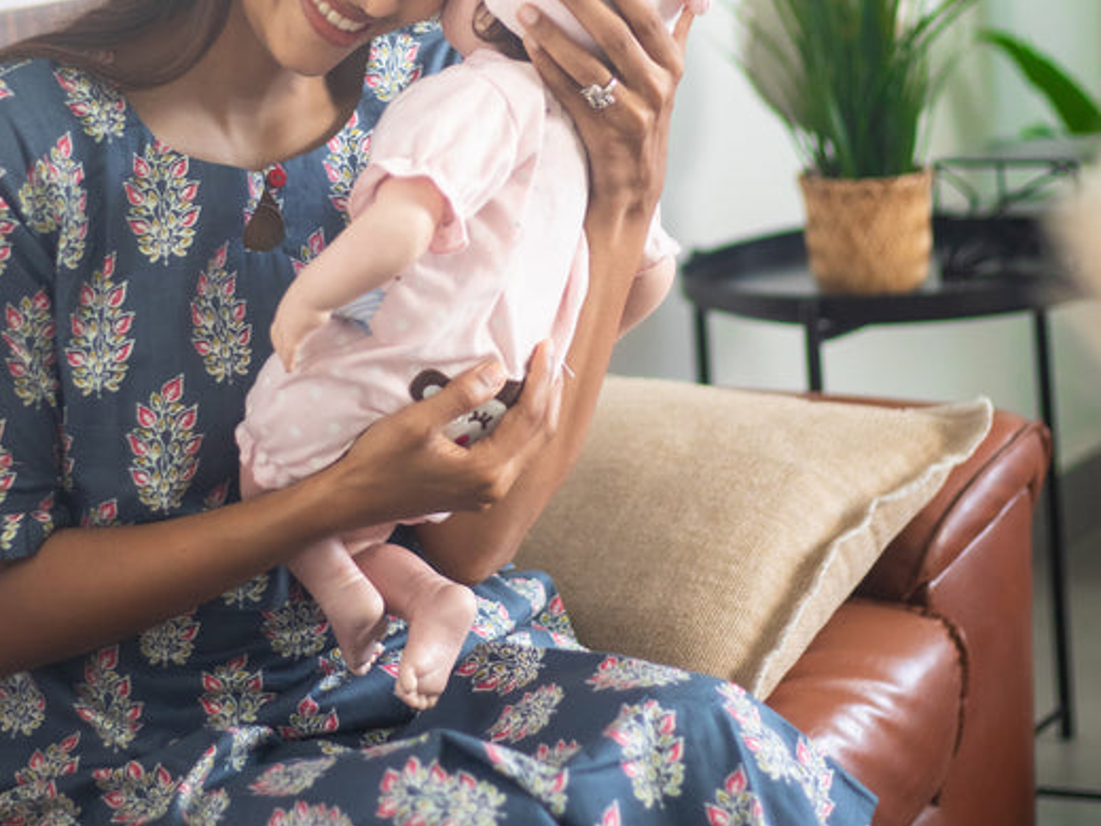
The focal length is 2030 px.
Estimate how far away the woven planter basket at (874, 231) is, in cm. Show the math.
Opposite edges: (805, 231), (931, 231)
Physical span ≈ 15.8 cm
Apparent span = 931 - 805 = 126 px
Depth = focal length × physical span / apparent span = 2030 × 15.8 / 126 = 254.6 cm
